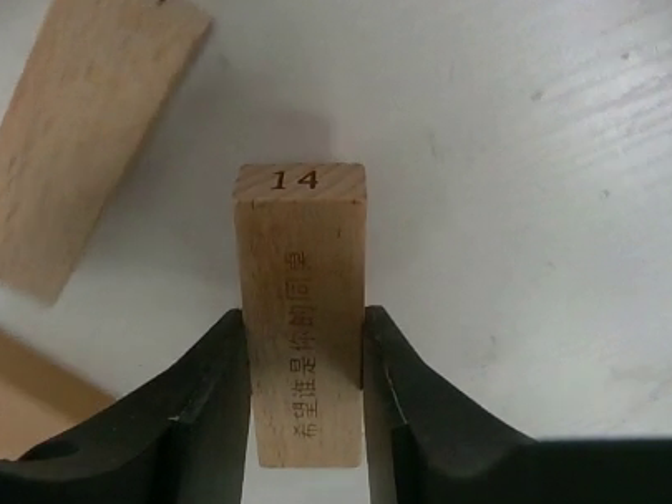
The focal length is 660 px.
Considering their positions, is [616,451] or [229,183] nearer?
[616,451]

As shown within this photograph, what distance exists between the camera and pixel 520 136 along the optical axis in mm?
138

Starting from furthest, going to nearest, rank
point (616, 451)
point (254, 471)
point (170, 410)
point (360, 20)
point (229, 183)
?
point (254, 471), point (229, 183), point (360, 20), point (170, 410), point (616, 451)

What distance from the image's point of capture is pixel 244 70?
0.13 metres

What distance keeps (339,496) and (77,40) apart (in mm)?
152

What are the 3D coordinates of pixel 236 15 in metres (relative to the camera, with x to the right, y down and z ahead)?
(-0.019, -0.046, 0.126)

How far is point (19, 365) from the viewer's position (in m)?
0.17

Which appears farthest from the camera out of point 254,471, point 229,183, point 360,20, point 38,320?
point 254,471

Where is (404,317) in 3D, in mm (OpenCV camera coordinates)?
(17, 16, 165)

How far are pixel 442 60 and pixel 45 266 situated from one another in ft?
0.31

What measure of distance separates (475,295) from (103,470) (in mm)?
115

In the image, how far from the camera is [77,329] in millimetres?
170

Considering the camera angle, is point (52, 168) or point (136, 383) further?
point (136, 383)

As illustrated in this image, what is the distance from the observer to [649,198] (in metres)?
0.14

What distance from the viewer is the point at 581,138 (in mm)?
138

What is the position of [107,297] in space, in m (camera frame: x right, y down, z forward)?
(-0.057, 0.011, 0.164)

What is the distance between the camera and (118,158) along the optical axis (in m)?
0.13

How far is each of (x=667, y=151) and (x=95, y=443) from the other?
0.410 feet

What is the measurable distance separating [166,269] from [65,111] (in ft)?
0.16

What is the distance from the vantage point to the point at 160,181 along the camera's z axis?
5.75 inches

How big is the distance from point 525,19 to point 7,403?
5.99 inches

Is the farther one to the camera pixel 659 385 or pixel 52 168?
pixel 659 385

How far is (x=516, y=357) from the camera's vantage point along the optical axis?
17.1cm
